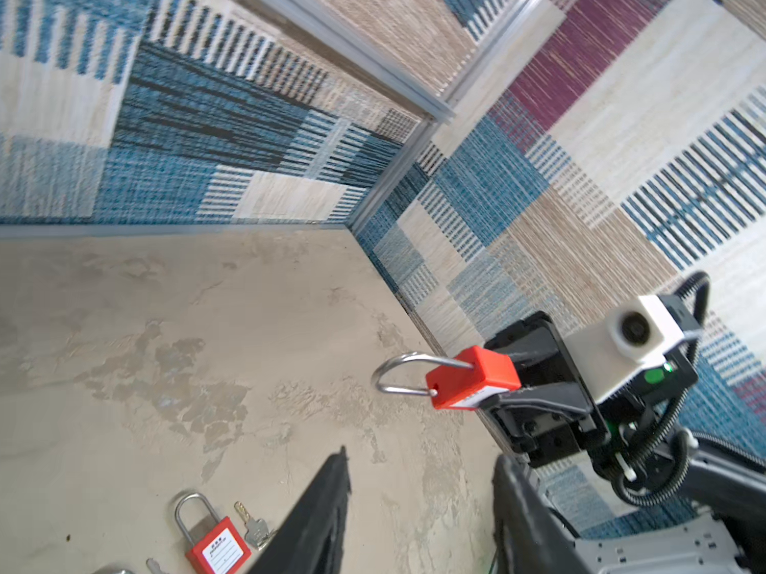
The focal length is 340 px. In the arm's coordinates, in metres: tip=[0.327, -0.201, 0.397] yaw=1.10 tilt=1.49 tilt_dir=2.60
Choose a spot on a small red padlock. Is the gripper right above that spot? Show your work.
Small red padlock: pixel (215, 556)
Spot straight below the gripper: below the image
Offset right in the image ≈ 0.030 m
Offset up in the image ≈ 0.095 m
Image right, in the arm's axes = (cos(yaw), sin(yaw)) = (cos(1.10), sin(1.10)) = (0.454, 0.891)
Image up, in the arm's axes = (-sin(yaw), cos(yaw)) = (-0.891, 0.454)
Move = offset right × image right + offset up × image up = 0.030 × (0.454, 0.891) + 0.095 × (-0.891, 0.454) = (-0.071, 0.070) m
Goal = tip + move = (0.327, -0.201) + (-0.071, 0.070) = (0.256, -0.131) m
Distance to move = √((-0.071)² + 0.070²) = 0.100 m
Lined up (within 0.02 m)? 0.100 ≥ 0.02, so no
